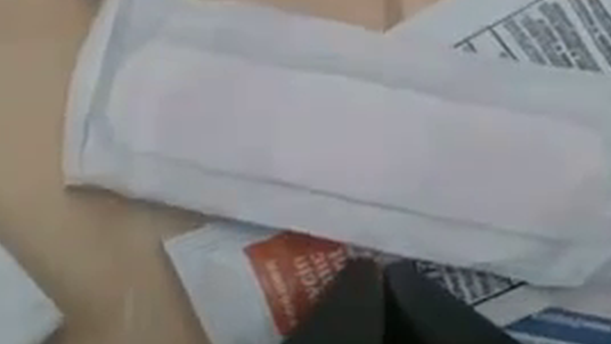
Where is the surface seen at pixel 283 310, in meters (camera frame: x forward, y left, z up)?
(0.114, 0.003, -0.021)

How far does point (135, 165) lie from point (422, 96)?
0.156ft

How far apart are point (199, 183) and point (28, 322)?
3.4 centimetres

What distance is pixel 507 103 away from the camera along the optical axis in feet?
0.396

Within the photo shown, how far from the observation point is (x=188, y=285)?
0.116 meters

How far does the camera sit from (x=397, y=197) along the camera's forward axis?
11.7cm

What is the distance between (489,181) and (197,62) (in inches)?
2.00

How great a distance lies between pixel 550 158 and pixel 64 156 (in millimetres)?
78

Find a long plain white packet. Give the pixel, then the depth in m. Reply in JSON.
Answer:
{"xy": [356, 151], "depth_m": 0.119}

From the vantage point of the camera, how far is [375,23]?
127mm

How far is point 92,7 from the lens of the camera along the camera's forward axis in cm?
12.5

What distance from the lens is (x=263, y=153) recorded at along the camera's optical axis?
4.66 inches

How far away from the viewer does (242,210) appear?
11.6cm

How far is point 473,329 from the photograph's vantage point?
8.2 cm

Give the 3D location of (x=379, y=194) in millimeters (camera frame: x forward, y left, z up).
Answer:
(117, -12, -4)
